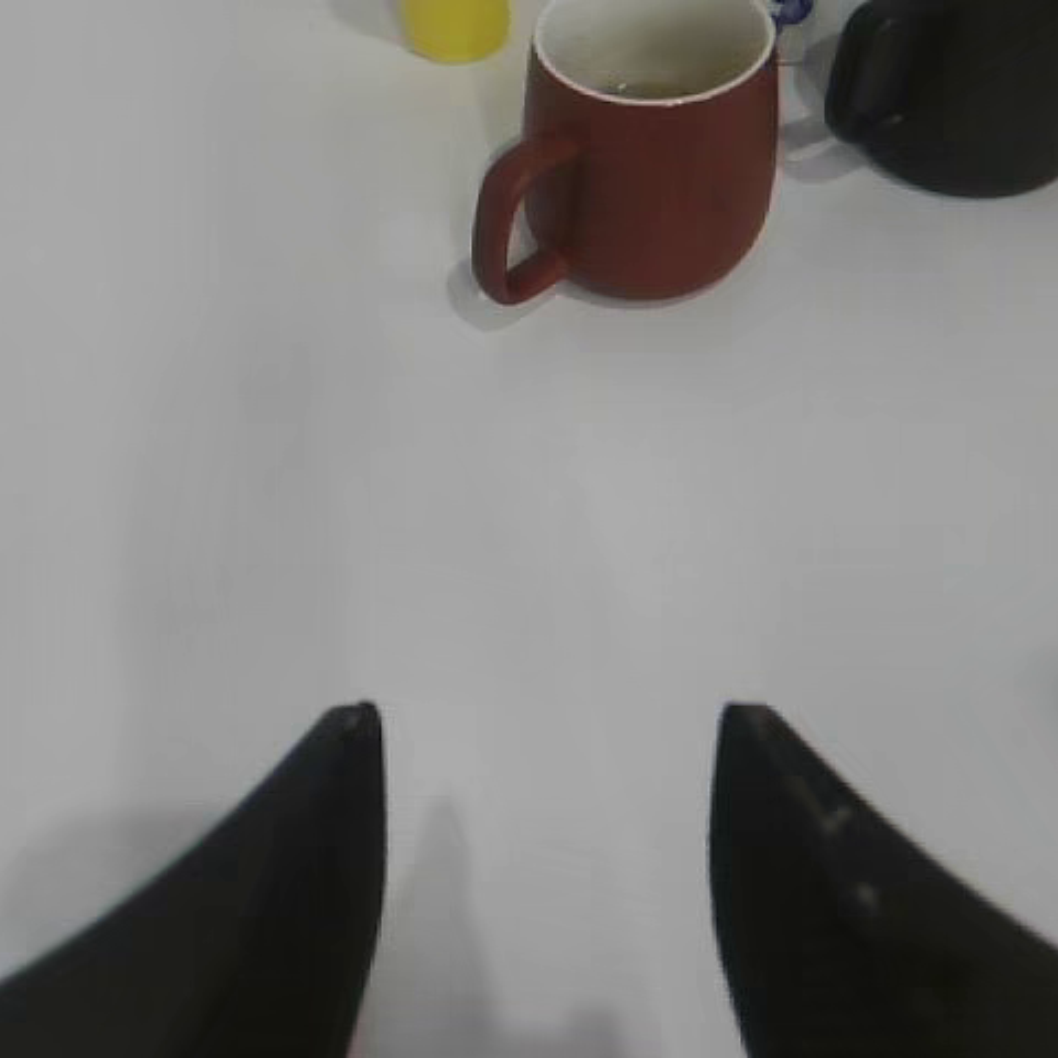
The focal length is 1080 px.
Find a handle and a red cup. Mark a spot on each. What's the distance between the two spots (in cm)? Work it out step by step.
Handle: pixel (880, 42), depth ≈ 37.4 cm
Red cup: pixel (640, 170), depth ≈ 34.5 cm
Offset across the image ≈ 9.9 cm
Depth offset = 37.4 − 34.5 = 2.9 cm
Distance = √(offset across the image² + depth offset²) = √(9.9² + 2.9²) = 10.3 cm
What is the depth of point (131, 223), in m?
0.431
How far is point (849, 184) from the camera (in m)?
0.420
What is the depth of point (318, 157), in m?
0.450
